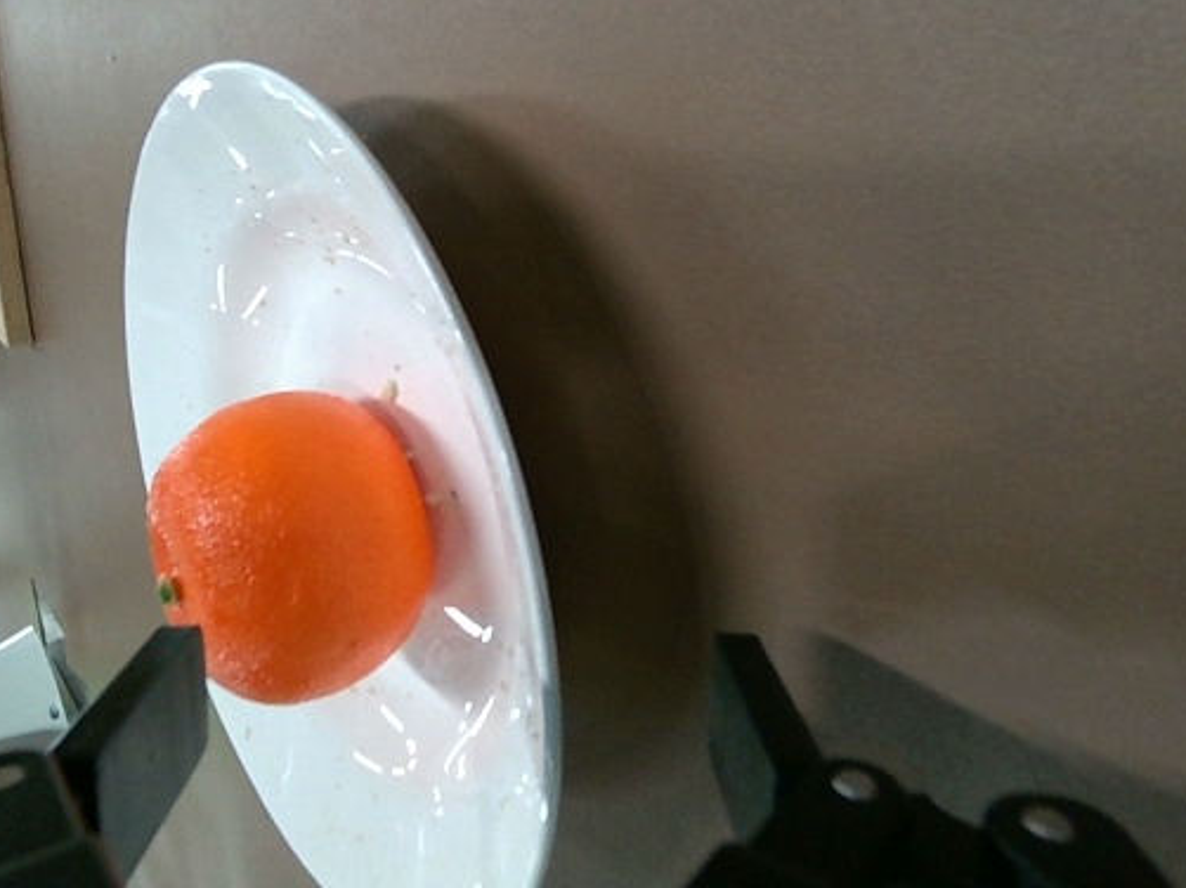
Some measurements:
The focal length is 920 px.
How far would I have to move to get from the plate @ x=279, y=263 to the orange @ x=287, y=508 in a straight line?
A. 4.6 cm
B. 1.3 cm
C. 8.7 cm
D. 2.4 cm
C
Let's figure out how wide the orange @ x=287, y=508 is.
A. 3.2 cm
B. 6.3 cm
B
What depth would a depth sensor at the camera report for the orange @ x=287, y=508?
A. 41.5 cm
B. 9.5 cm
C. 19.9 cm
C
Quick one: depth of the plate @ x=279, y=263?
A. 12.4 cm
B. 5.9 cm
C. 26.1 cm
C
